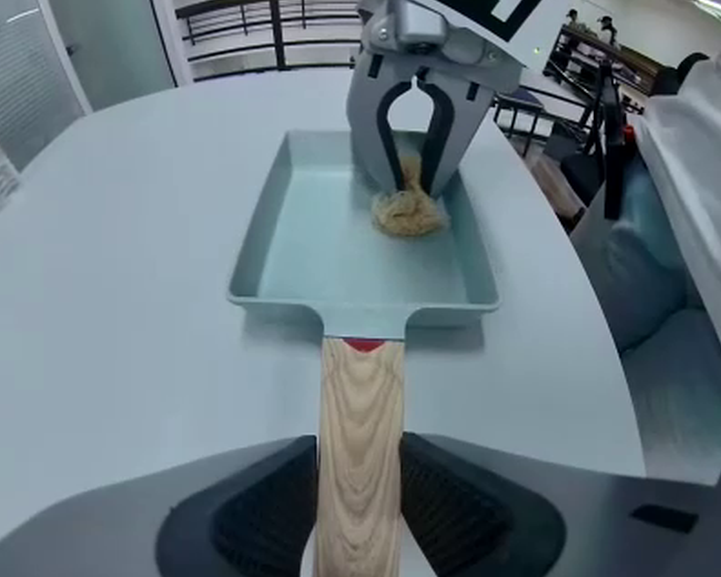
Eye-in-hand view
Checking: how far is point [274, 270] from my camera right now? Use a full sentence.
The distance between the lens and point [274, 270] is 19.0 cm.
How far from the camera would you say point [166, 84] is? Use a full sentence.
The estimated depth of point [166, 84] from the camera is 127.7 cm.
Range to point [264, 126]? Use a full sentence.
Relative to the camera, point [264, 126] sits at a depth of 30.3 cm.
